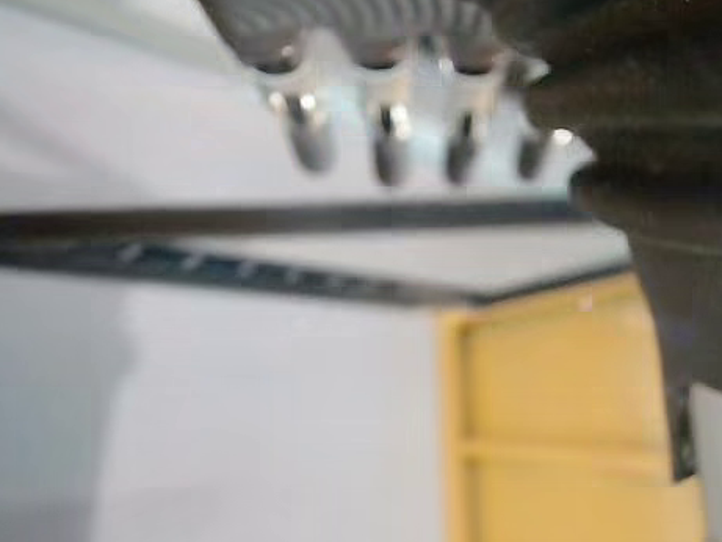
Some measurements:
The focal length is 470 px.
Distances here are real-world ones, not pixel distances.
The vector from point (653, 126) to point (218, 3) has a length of 7.5 centimeters.
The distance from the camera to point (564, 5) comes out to 5.9 centimeters.
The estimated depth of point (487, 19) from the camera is 7.9 centimeters.
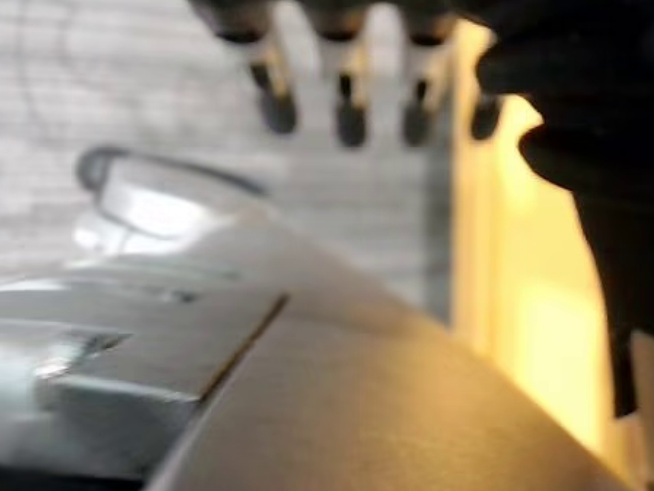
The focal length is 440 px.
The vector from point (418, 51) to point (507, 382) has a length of 9.8 centimeters.
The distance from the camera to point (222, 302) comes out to 12.0 centimeters.
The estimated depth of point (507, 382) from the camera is 7.8 centimeters.
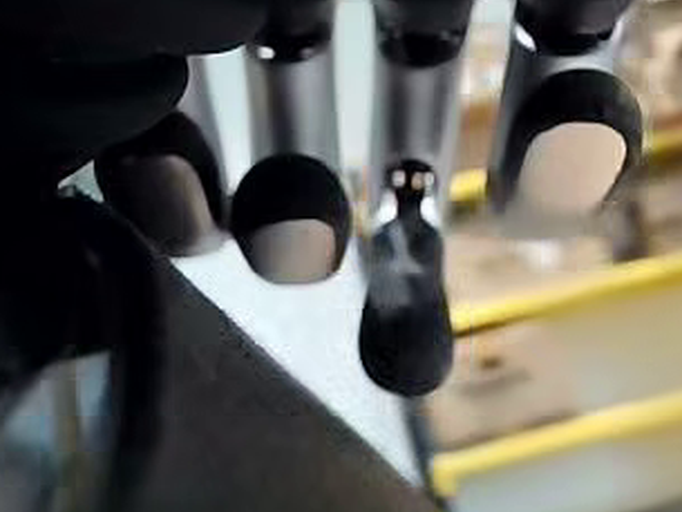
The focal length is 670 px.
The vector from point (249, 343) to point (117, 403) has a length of 2.1 centimeters.
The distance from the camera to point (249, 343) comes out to 8.4 centimeters.
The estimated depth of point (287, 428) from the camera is 7.0 centimeters.
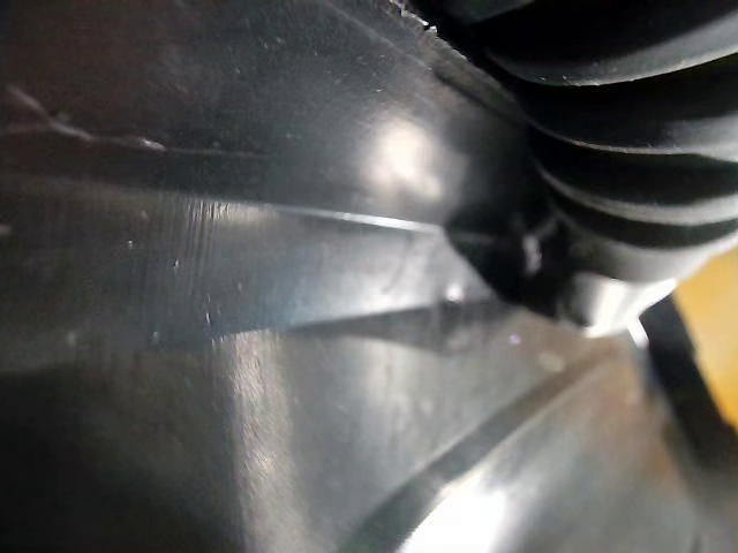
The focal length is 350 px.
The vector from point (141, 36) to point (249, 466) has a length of 8.6 centimeters.
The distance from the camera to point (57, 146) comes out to 6.1 centimeters.
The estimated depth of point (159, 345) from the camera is 6.8 centimeters.
